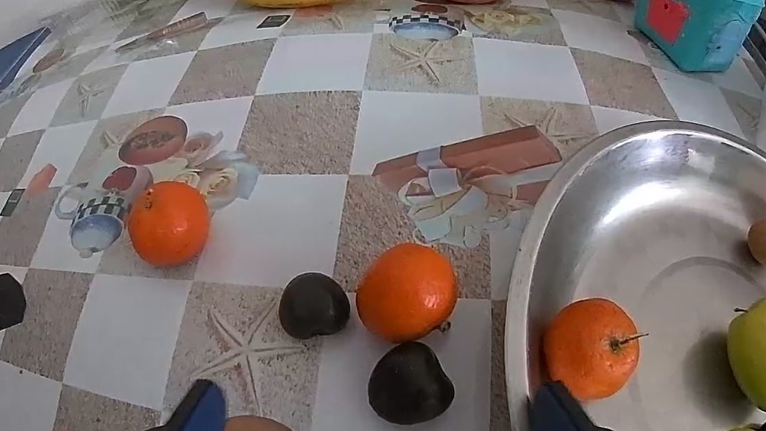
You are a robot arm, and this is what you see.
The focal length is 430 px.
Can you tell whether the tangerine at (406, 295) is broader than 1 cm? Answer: Yep
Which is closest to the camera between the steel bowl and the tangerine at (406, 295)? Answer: The tangerine
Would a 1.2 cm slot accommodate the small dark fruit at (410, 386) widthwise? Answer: Nope
